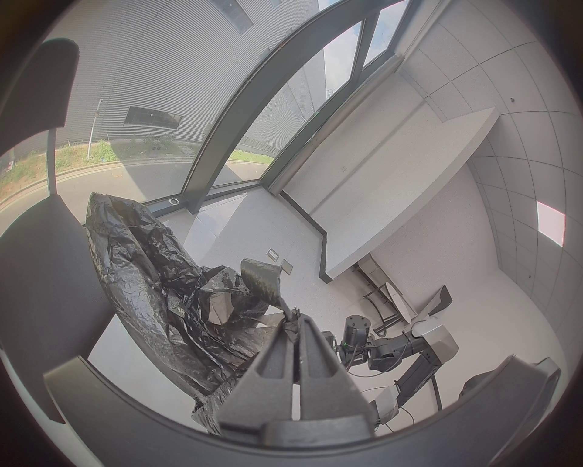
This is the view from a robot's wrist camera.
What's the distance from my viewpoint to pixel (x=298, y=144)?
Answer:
Close to 199.6 centimeters.
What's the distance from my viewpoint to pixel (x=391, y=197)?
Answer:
Close to 159.3 centimeters.
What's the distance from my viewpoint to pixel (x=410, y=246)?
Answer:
Close to 224.6 centimeters.
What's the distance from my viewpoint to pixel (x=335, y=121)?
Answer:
Close to 176.2 centimeters.
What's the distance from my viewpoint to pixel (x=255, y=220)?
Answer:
Close to 158.3 centimeters.
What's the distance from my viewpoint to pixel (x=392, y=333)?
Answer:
Close to 200.4 centimeters.
